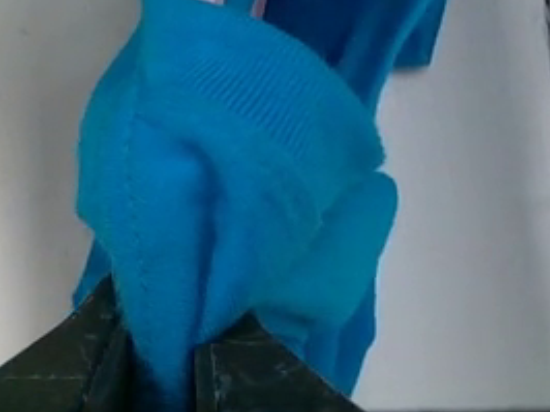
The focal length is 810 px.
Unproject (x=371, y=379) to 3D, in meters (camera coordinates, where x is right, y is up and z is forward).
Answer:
(0.041, -0.075, 0.357)

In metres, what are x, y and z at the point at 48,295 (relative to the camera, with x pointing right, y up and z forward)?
(-0.108, -0.043, 0.380)

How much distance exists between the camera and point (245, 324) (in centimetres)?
10.8

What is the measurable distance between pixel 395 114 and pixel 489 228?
0.063 meters

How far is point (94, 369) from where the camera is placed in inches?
3.57

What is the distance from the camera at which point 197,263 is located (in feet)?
0.350

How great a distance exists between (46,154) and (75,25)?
0.212 feet

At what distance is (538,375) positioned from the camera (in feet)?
1.140

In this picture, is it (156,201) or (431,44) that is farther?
(431,44)

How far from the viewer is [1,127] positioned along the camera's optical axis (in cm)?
38.9

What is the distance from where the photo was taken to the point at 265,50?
0.114 m

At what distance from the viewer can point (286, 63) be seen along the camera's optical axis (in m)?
0.115

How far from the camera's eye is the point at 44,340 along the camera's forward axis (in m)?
0.100

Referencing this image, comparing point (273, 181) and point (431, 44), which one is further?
point (431, 44)

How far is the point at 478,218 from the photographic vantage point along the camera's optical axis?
356mm

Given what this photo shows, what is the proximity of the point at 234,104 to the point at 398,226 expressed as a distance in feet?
0.838

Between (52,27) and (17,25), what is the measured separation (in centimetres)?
1.9

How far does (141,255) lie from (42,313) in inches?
11.60

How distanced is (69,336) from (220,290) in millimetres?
20

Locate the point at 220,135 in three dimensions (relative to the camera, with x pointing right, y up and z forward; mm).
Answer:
(-8, 10, 110)

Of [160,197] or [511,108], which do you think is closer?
[160,197]
